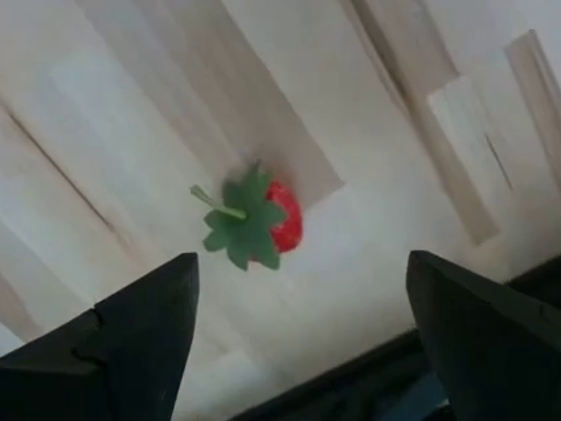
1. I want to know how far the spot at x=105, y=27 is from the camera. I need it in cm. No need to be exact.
The spot at x=105, y=27 sits about 16 centimeters away.
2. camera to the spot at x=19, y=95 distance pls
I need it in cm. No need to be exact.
About 17 centimeters from the camera.
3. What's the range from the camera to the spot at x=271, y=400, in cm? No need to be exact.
Its depth is about 23 centimeters.
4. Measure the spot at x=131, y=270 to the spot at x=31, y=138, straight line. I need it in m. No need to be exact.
0.07 meters
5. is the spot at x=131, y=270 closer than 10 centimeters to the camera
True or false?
false
